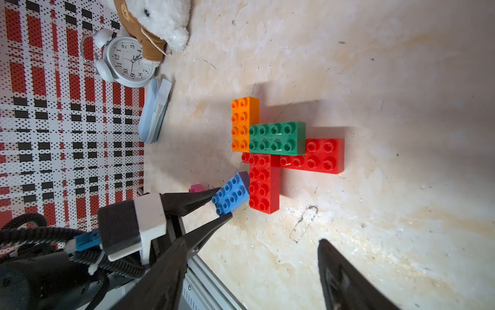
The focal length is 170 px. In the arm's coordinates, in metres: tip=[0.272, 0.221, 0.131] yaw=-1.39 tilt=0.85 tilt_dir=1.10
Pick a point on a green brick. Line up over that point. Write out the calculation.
Green brick: pixel (275, 138)
Spot straight below the gripper: (328, 204)
Offset right in the image ≈ -0.036 m
Offset up in the image ≈ 0.066 m
Image right, in the arm's axes = (cos(yaw), sin(yaw)) = (cos(-1.39), sin(-1.39)) = (0.180, -0.984)
Image up, in the arm's axes = (-sin(yaw), cos(yaw)) = (0.984, 0.180)
Move = offset right * image right + offset up * image up = -0.036 * (0.180, -0.984) + 0.066 * (0.984, 0.180) = (0.058, 0.047) m
Target = tip + move = (0.272, 0.221) + (0.058, 0.047) = (0.330, 0.268) m
Length of the move = sqrt(0.058^2 + 0.047^2) = 0.075 m
Lined up already (within 0.02 m)? 0.075 >= 0.02, so no
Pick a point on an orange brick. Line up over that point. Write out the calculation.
Orange brick: pixel (245, 106)
Spot straight below the gripper: (328, 204)
Offset right in the image ≈ -0.079 m
Offset up in the image ≈ 0.104 m
Image right, in the arm's axes = (cos(yaw), sin(yaw)) = (cos(-1.39), sin(-1.39)) = (0.180, -0.984)
Image up, in the arm's axes = (-sin(yaw), cos(yaw)) = (0.984, 0.180)
Move = offset right * image right + offset up * image up = -0.079 * (0.180, -0.984) + 0.104 * (0.984, 0.180) = (0.088, 0.096) m
Target = tip + move = (0.272, 0.221) + (0.088, 0.096) = (0.360, 0.317) m
Length of the move = sqrt(0.088^2 + 0.096^2) = 0.130 m
Lined up already (within 0.02 m)? 0.130 >= 0.02, so no
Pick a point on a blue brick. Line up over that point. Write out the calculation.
Blue brick: pixel (232, 195)
Spot straight below the gripper: (328, 204)
Offset right in the image ≈ -0.104 m
Offset up in the image ≈ 0.001 m
Image right, in the arm's axes = (cos(yaw), sin(yaw)) = (cos(-1.39), sin(-1.39)) = (0.180, -0.984)
Image up, in the arm's axes = (-sin(yaw), cos(yaw)) = (0.984, 0.180)
Move = offset right * image right + offset up * image up = -0.104 * (0.180, -0.984) + 0.001 * (0.984, 0.180) = (-0.018, 0.103) m
Target = tip + move = (0.272, 0.221) + (-0.018, 0.103) = (0.254, 0.324) m
Length of the move = sqrt((-0.018)^2 + 0.103^2) = 0.105 m
Lined up already (within 0.02 m)? 0.105 >= 0.02, so no
